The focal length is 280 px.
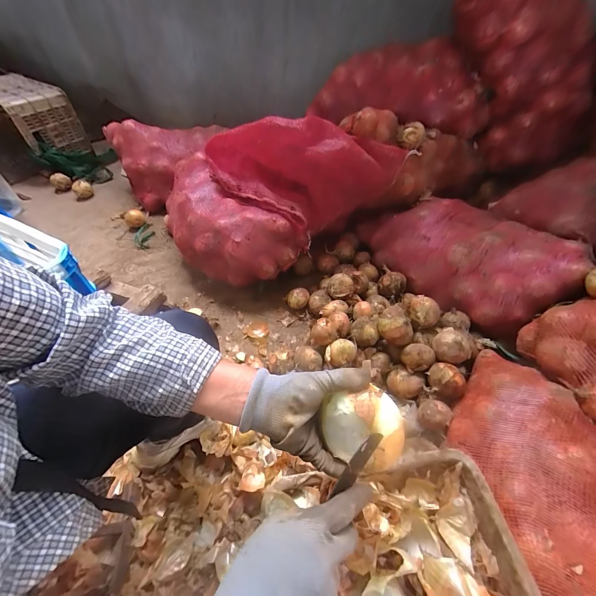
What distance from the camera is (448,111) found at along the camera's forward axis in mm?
1124

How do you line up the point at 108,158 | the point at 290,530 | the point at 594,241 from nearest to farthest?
the point at 290,530 < the point at 594,241 < the point at 108,158

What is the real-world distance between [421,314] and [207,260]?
74.0 cm

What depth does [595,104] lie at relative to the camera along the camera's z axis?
0.941 meters

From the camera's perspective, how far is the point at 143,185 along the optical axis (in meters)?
1.403

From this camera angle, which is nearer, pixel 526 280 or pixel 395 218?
pixel 526 280

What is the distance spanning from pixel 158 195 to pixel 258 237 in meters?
0.797

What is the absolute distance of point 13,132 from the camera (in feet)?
4.632

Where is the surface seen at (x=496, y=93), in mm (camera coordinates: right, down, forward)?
(741, -765, 1045)

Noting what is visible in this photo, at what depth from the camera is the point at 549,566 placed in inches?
17.45

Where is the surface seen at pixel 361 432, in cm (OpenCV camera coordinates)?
(7.0, 14.8, 30.6)

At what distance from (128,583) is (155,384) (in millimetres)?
574

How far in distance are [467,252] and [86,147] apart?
2109mm

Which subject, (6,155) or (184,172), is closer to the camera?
(184,172)

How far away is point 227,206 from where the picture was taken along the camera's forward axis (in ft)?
3.360

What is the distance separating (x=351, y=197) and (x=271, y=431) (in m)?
0.986

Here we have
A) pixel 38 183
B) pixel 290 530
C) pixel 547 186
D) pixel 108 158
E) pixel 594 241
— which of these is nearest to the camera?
pixel 290 530

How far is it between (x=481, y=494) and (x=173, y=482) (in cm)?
64.6

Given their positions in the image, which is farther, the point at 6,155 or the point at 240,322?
the point at 6,155

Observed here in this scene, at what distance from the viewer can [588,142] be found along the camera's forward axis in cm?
102.1

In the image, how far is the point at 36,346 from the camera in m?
0.250

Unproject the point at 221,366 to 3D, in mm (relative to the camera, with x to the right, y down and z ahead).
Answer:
(-88, 79, 323)

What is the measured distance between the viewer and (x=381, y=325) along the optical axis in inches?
32.12
